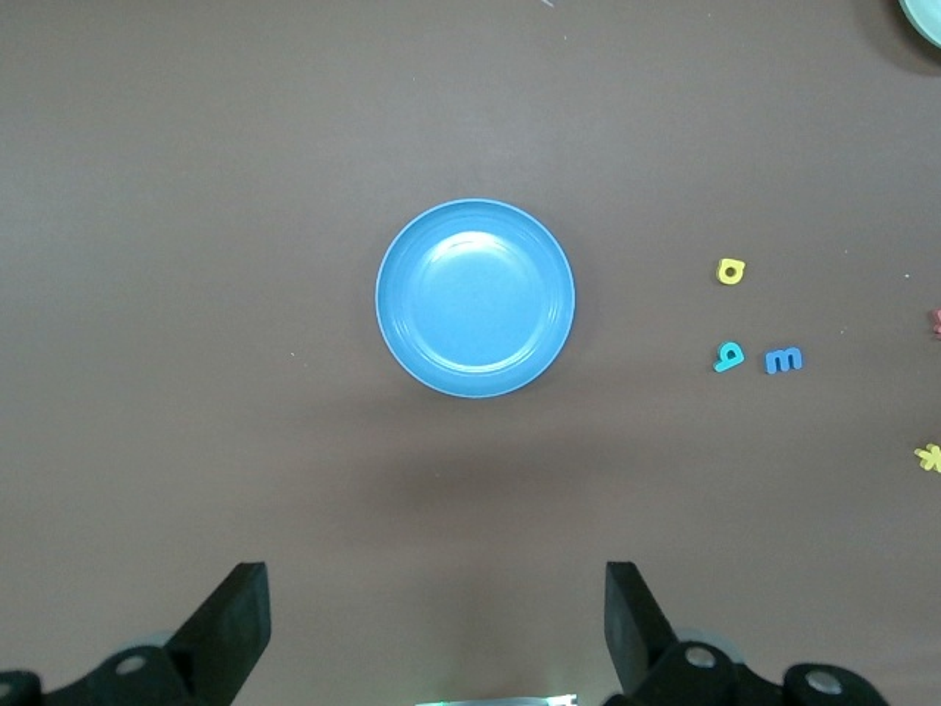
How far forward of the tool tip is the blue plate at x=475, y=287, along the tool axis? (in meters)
0.427m.

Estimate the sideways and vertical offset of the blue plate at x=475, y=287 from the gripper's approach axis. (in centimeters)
Right: 1.0cm / up: 9.8cm.

